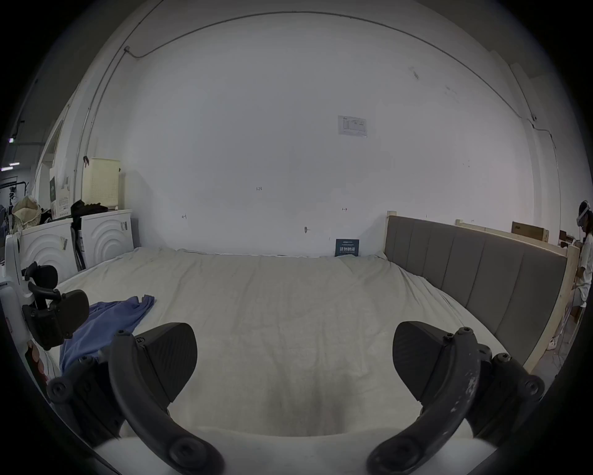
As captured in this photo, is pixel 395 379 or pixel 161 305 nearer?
pixel 395 379

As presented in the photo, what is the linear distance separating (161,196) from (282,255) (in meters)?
1.163

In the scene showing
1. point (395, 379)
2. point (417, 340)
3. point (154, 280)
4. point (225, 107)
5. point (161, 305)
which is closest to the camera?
point (417, 340)

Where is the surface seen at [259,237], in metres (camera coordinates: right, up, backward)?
(-0.265, 0.005, -1.244)

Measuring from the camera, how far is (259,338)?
41.0cm

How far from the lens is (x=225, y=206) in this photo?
1.208 meters

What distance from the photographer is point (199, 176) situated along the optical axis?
45.94 inches

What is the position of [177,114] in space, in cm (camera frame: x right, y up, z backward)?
(-104.6, 108.7, -104.8)

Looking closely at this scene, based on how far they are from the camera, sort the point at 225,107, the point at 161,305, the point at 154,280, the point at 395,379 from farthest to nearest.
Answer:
the point at 225,107 > the point at 154,280 > the point at 161,305 > the point at 395,379

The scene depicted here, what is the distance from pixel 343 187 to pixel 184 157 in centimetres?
127.8

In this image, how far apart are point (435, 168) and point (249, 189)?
5.041 ft

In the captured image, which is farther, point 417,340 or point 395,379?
point 395,379

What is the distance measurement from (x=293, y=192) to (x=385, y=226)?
0.717 meters

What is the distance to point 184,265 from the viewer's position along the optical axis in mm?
860

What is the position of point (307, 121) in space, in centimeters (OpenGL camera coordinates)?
(7.5, 83.6, -108.8)

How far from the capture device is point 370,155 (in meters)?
1.126

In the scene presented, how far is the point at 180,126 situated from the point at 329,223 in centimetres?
149.3

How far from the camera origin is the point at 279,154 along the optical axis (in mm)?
1139

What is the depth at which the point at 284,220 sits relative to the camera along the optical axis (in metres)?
1.223

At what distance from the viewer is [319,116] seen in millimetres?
1077

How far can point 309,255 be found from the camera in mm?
1263

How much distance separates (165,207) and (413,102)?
2361 mm
